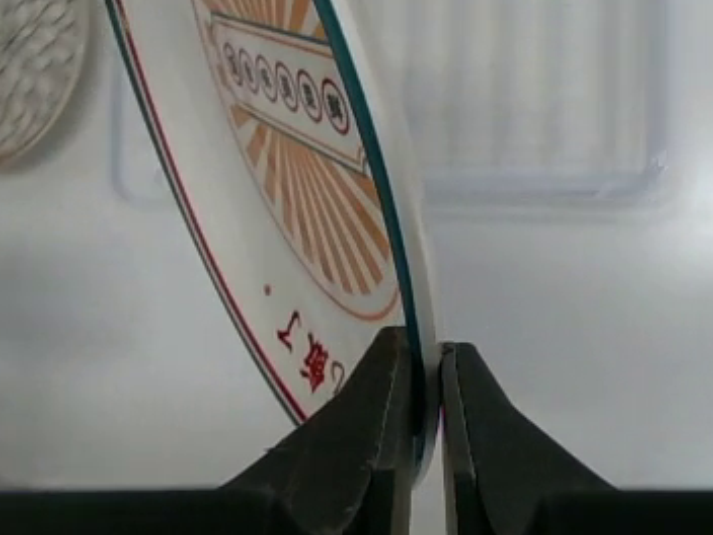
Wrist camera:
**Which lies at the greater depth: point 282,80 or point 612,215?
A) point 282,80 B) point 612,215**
B)

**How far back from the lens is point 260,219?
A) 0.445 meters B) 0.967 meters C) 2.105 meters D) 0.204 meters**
D)

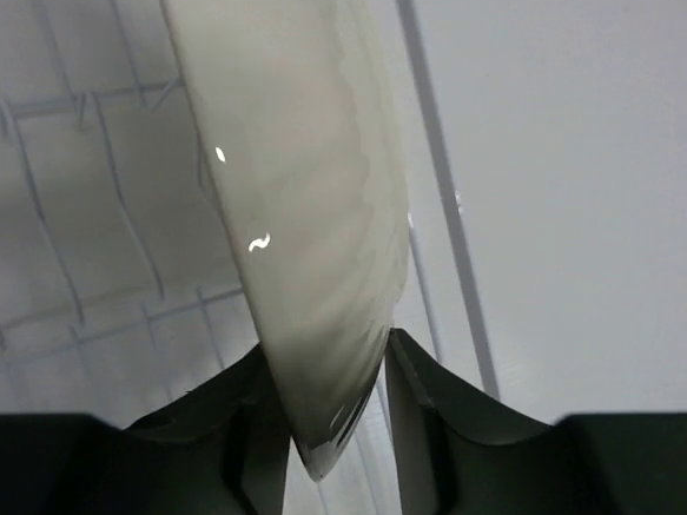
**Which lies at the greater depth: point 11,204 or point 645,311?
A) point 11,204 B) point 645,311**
B)

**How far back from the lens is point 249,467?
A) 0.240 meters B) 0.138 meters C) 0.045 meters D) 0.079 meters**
D)

